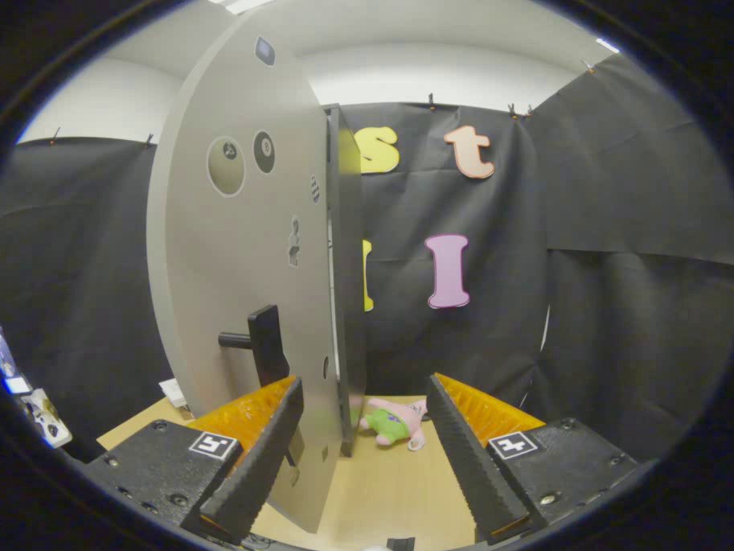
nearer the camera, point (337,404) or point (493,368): point (337,404)
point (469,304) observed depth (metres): 0.984
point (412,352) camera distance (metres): 1.038
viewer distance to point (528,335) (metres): 0.927
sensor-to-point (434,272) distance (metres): 0.991
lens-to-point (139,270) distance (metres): 0.884
